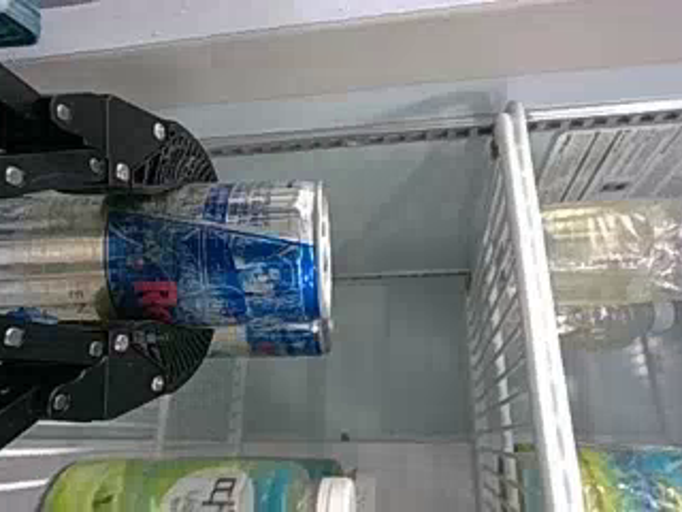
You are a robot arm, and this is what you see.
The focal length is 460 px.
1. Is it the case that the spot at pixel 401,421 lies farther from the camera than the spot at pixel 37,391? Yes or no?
Yes
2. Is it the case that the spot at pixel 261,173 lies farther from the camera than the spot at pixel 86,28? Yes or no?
Yes
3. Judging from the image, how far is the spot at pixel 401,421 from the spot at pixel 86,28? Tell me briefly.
47 cm or so.
